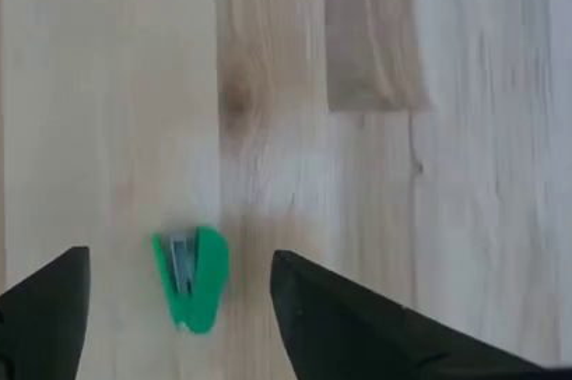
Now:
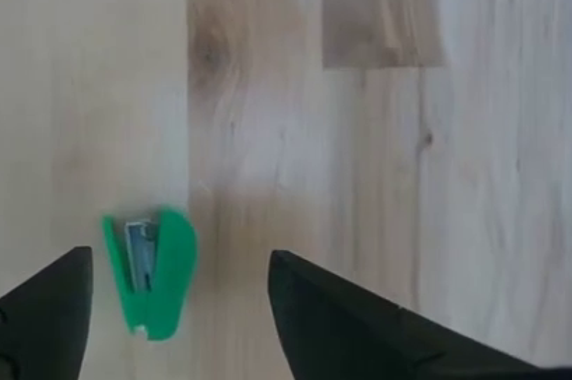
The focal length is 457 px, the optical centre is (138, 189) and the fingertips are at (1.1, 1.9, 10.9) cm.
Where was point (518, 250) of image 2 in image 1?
[503, 259]
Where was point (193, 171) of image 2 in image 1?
[225, 196]
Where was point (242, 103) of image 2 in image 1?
[264, 140]
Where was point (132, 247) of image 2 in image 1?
[176, 259]
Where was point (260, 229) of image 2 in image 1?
[281, 244]
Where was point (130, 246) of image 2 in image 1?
[175, 258]
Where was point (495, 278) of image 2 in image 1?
[484, 282]
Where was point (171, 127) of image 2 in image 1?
[206, 161]
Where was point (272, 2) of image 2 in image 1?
[285, 60]
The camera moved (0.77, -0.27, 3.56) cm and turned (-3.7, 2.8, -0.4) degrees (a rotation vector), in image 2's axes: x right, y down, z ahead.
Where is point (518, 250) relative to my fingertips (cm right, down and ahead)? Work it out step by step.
Match in image 1: (503, 259)
Lens distortion: small
Corrected for the turn = (503, 259) rotated by (3.7, -2.8, 0.4) degrees = (465, 229)
Shift in x = 465 - 518 = -53 px
Pixels from centre = 465 - 138 = 327 px
Depth = (focal length * move right - pixels from centre * move ahead) / shift = (457 * 0.77 - 327 * 3.56) / (-53) = (351.89 - 1164.12) / (-53) = -812.23 / (-53) = 15.3 cm
Right of the camera: about 12.9 cm
Down from the camera: about 2.1 cm
Offset = (right, down, depth) - fingertips = (12.9, 2.1, 15.3) - (1.1, 1.9, 10.9) = (11.8, 0.2, 4.4) cm
Is that point where the fingertips would close? no
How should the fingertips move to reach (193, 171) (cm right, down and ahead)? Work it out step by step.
Match in image 1: (225, 196)
Lens distortion: small
Corrected for the turn = (225, 196) rotated by (3.7, -2.8, 0.4) degrees = (202, 167)
Shift in x = 202 - 193 = 9 px, too small to triangulate
Depth: about 14.8 cm
Right of the camera = (x - centre x) * depth / focal length = (193 - 138) * 14.8 / 457 = 1.8 cm
Down from the camera = (y - centre y) * depth / focal length = (171 - 189) * 14.8 / 457 = -0.6 cm
Offset = (right, down, depth) - fingertips = (1.8, -0.6, 14.8) - (1.1, 1.9, 10.9) = (0.7, -2.5, 3.9) cm
Is that point where the fingertips would close? no
